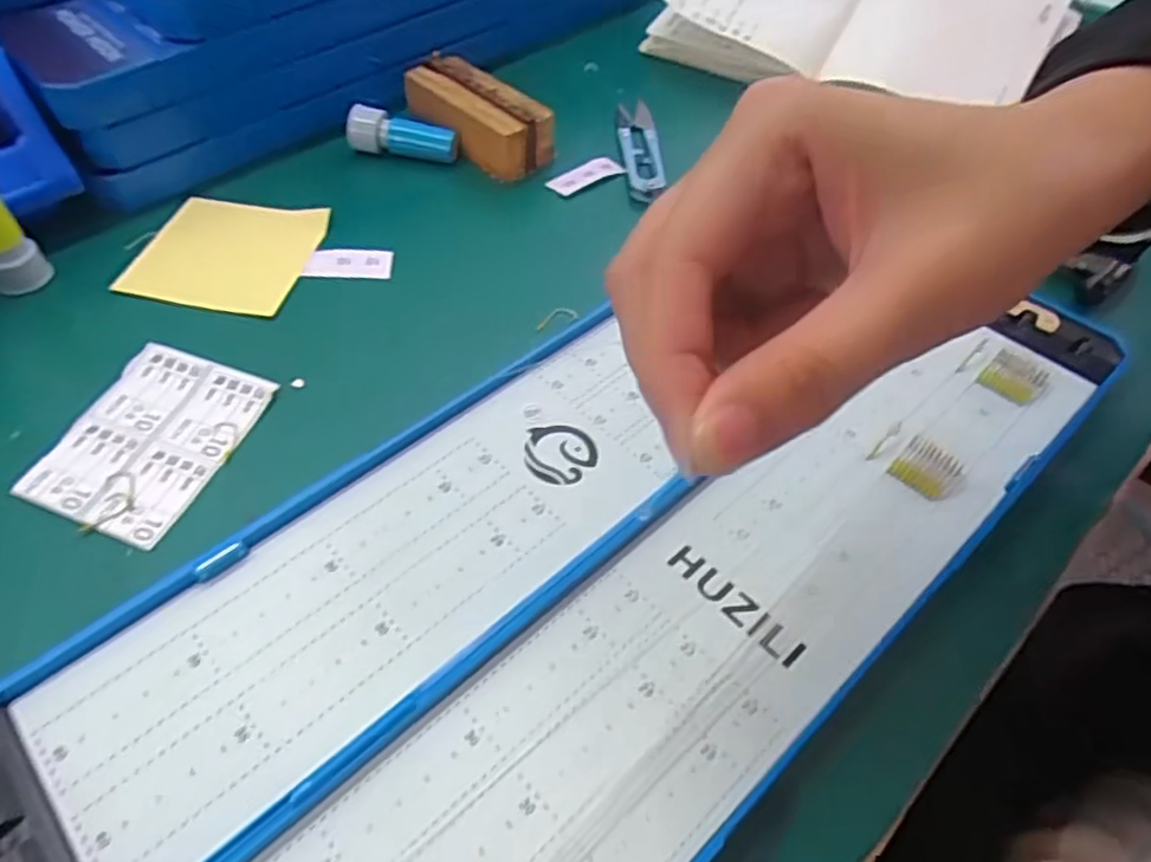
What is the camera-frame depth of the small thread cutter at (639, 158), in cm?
44.5
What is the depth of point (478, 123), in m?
0.419
